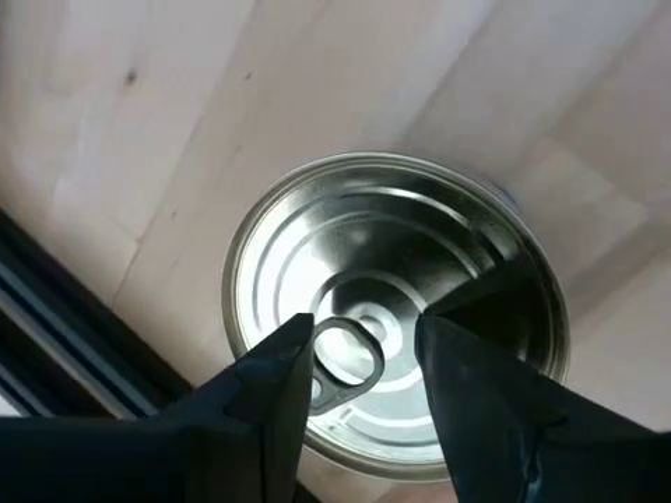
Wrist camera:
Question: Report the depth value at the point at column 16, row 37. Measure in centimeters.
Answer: Around 16.7 cm.

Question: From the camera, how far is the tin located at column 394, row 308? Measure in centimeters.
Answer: Around 11.7 cm.

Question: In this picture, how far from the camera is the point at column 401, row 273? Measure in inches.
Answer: Around 4.6 in.

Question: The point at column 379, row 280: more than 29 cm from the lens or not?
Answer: No.

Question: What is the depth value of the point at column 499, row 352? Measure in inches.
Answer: Around 3.3 in.

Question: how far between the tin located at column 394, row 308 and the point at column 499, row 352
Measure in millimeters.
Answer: Around 37 mm.

